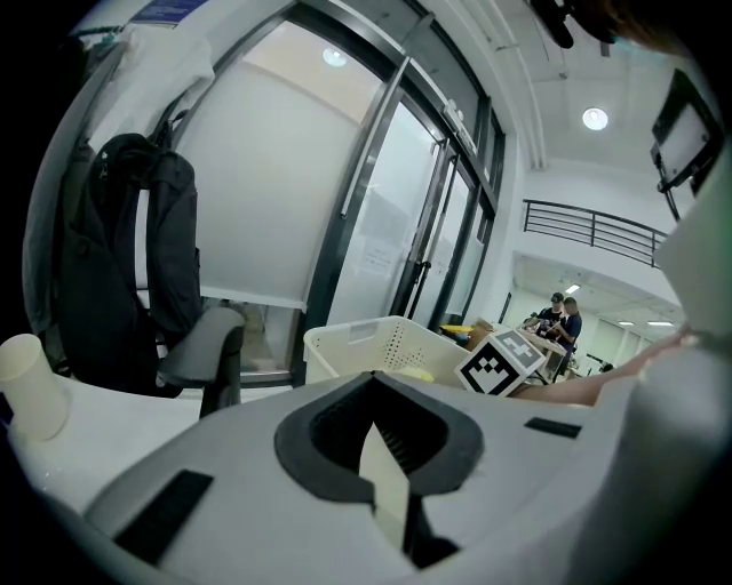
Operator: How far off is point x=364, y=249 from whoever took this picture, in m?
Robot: approx. 1.158 m
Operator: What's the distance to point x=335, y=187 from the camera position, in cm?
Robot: approx. 92.0 cm
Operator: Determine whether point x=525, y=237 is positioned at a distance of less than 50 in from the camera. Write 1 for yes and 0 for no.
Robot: 0
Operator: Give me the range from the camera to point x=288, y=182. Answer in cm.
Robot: approx. 76.8 cm
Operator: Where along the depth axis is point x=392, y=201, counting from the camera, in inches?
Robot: approx. 46.4 in
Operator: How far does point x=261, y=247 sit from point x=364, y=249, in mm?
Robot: approx. 640 mm
